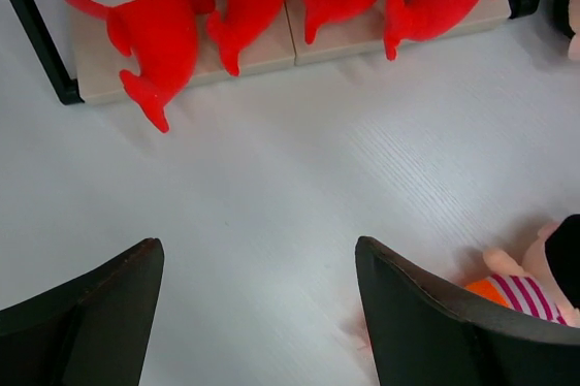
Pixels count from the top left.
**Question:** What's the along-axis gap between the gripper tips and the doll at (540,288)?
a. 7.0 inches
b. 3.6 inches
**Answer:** b

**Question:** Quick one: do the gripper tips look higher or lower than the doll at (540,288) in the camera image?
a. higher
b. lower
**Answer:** a

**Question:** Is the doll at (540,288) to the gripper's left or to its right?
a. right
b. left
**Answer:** a

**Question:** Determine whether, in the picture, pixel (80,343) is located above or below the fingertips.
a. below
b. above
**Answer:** a

